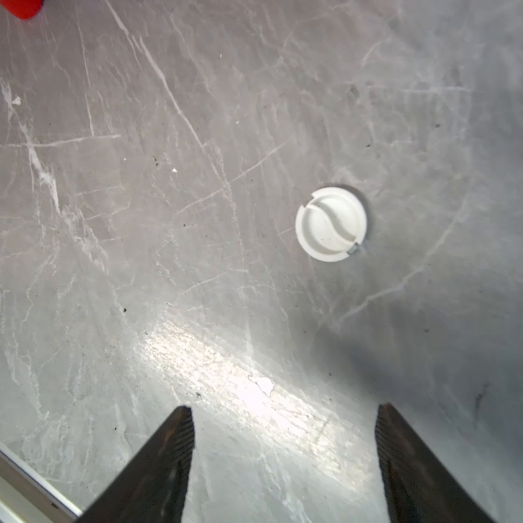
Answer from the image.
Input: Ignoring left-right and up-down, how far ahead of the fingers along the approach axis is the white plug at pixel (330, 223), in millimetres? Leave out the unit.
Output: 84
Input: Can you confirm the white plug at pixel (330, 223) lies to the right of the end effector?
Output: yes
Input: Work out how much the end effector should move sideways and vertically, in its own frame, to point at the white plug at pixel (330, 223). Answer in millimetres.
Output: 23 right and 33 up
